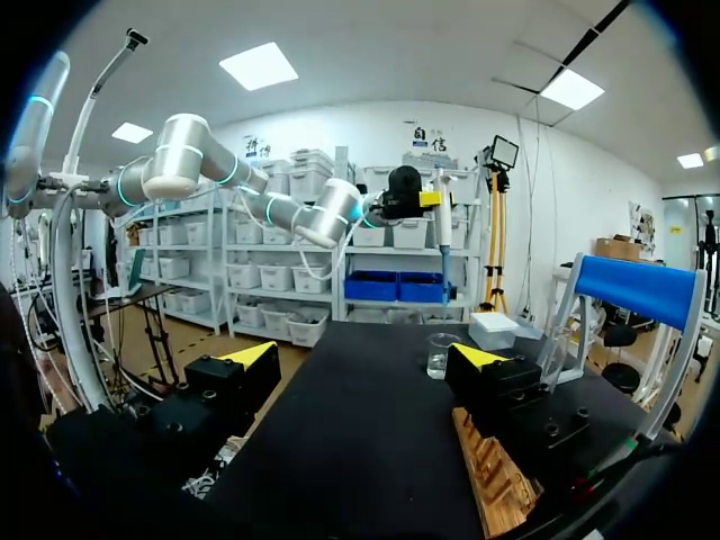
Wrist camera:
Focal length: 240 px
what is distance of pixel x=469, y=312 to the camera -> About 2.05 m.
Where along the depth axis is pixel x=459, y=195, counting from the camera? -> About 1.77 m.
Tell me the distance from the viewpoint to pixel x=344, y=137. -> About 2.34 m.
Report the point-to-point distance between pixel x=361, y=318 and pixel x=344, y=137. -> About 1.91 m.
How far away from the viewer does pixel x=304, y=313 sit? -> About 2.16 m.
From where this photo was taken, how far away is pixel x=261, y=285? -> About 2.18 m.
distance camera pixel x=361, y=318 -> About 2.15 m.
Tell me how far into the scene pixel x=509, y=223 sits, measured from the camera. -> About 2.22 m.
